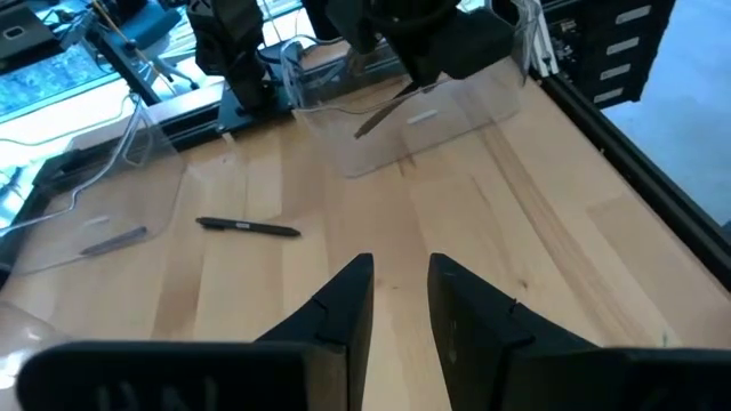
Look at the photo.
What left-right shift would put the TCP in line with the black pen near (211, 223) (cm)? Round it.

left 19cm

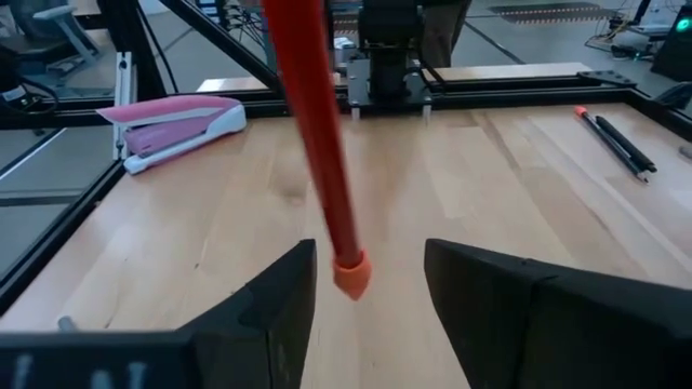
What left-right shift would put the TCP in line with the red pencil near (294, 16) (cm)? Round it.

left 2cm

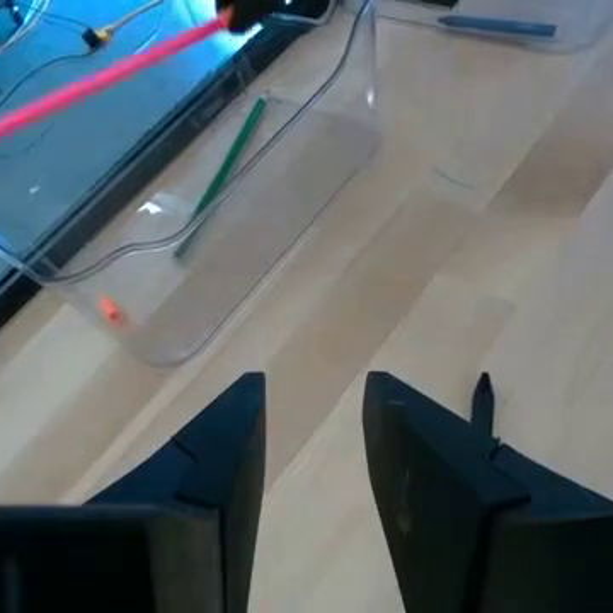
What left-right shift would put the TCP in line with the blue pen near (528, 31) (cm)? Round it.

right 18cm

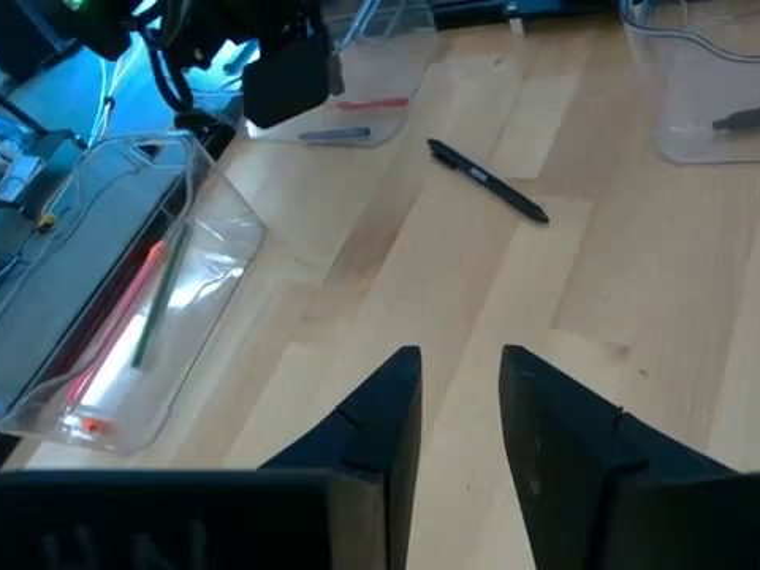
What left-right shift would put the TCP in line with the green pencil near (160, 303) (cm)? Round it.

left 25cm

